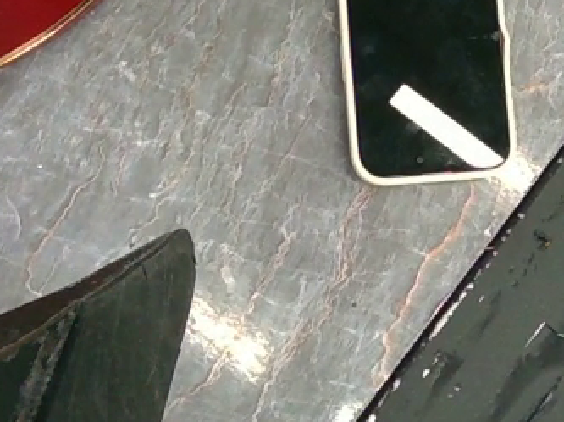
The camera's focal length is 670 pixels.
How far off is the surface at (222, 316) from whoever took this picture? around 306 millimetres
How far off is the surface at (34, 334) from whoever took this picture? around 97 millimetres
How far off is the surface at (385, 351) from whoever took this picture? around 302 millimetres
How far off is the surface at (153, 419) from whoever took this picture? around 133 millimetres
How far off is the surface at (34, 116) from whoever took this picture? around 311 millimetres
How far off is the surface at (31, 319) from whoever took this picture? around 104 millimetres
